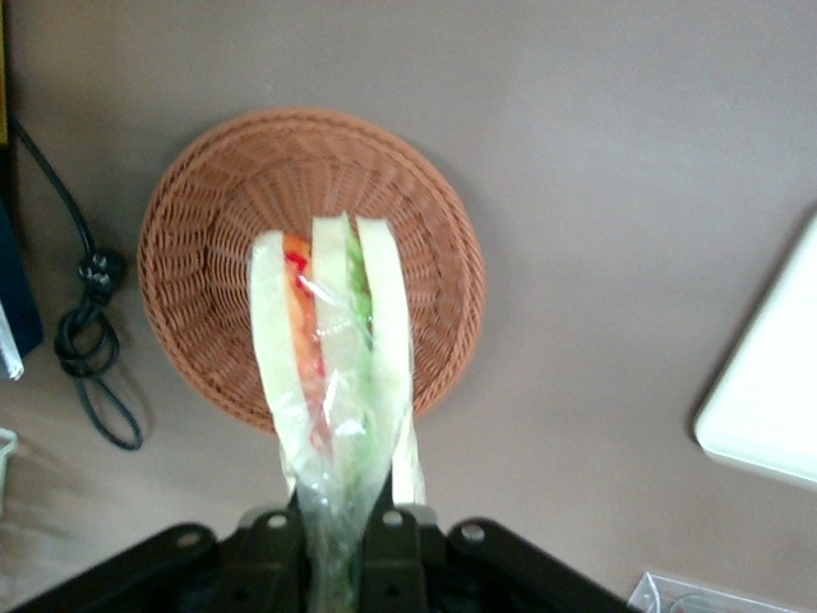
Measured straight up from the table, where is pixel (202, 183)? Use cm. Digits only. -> 3.8
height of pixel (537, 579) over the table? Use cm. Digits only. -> 37.4
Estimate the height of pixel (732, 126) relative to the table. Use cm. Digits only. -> 0.0
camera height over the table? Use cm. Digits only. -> 44.5
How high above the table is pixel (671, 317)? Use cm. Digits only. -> 0.0
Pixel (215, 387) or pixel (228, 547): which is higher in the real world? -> pixel (228, 547)
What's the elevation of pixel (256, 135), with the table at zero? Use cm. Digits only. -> 4.5
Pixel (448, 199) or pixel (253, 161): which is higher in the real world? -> pixel (448, 199)
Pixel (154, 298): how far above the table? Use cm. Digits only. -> 5.6
